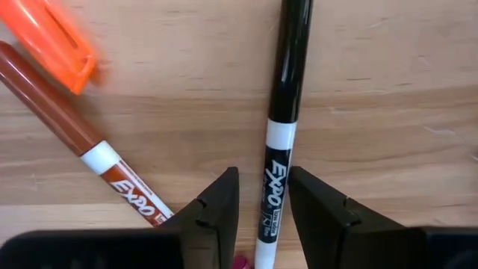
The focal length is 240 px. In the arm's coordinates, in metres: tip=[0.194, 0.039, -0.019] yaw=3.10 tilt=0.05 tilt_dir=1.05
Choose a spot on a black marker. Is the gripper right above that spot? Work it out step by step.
Black marker: pixel (282, 112)
Where the gripper would land: (267, 175)
Gap right in the picture ≈ 0.005 m
Gap up in the picture ≈ 0.033 m
Picture right, in the arm's axes = (cos(yaw), sin(yaw)) = (cos(3.10), sin(3.10)) = (-0.999, 0.042)
Picture up, in the arm's axes = (-sin(yaw), cos(yaw)) = (-0.042, -0.999)
Move = gap right · picture right + gap up · picture up = 0.005 · (-0.999, 0.042) + 0.033 · (-0.042, -0.999) = (-0.006, -0.033) m
New position = tip + move = (0.194, 0.039) + (-0.006, -0.033) = (0.188, 0.006) m
Distance to move = √((-0.006)² + (-0.033)²) = 0.034 m
Lined up (within 0.02 m)? 0.034 ≥ 0.02, so no
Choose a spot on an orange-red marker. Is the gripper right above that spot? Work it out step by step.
Orange-red marker: pixel (72, 138)
Where the gripper would land: (267, 175)
Gap right in the picture ≈ -0.075 m
Gap up in the picture ≈ 0.024 m
Picture right, in the arm's axes = (cos(yaw), sin(yaw)) = (cos(3.10), sin(3.10)) = (-0.999, 0.042)
Picture up, in the arm's axes = (-sin(yaw), cos(yaw)) = (-0.042, -0.999)
Move = gap right · picture right + gap up · picture up = -0.075 · (-0.999, 0.042) + 0.024 · (-0.042, -0.999) = (0.074, -0.027) m
New position = tip + move = (0.194, 0.039) + (0.074, -0.027) = (0.268, 0.012) m
Distance to move = √(0.074² + (-0.027)²) = 0.079 m
Lined up (within 0.02 m)? 0.079 ≥ 0.02, so no
